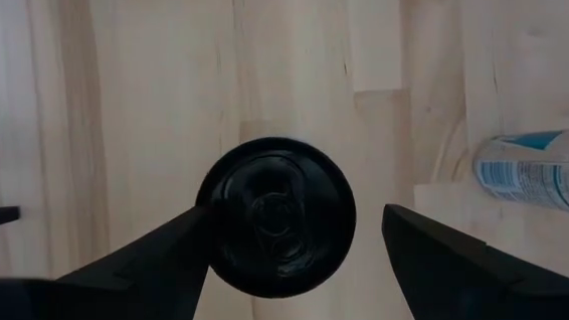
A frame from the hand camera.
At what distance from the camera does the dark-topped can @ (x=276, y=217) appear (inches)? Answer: 4.2 in
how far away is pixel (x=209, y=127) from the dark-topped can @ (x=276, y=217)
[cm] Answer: 16.9 cm
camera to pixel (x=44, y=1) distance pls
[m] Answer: 0.251 m
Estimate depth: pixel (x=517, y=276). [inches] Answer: 2.5 in
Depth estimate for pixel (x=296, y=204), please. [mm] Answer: 109 mm
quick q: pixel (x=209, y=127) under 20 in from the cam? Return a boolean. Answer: true
